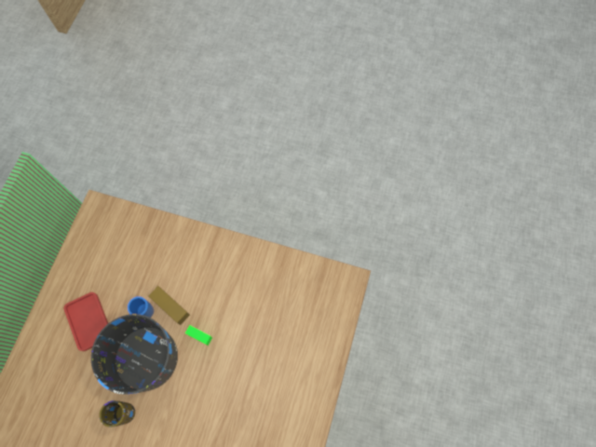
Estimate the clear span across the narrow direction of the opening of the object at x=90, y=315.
approximately 6.8 cm
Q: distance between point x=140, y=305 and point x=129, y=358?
approximately 12.0 cm
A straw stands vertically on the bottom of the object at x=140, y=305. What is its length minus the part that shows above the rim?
approximately 5.7 cm
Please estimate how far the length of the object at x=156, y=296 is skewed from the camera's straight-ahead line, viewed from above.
approximately 49°
